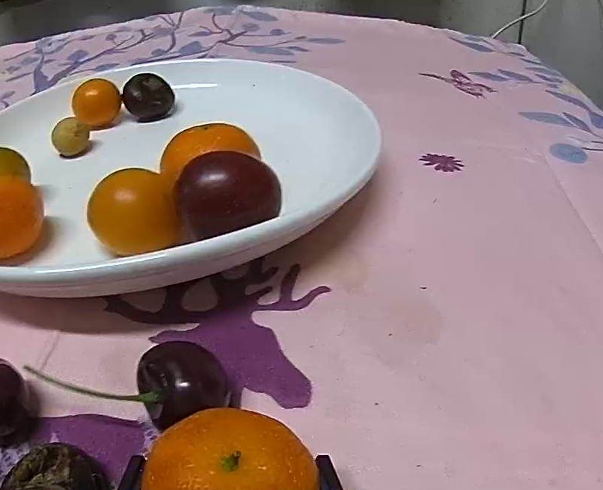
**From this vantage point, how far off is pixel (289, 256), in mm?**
195 mm

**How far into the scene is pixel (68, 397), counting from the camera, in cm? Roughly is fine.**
13 cm

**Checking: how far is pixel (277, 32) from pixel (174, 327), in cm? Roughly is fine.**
45 cm

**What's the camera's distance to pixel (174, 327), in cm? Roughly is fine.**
16 cm

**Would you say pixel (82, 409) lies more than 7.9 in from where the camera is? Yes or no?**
no

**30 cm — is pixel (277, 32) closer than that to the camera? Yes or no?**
no

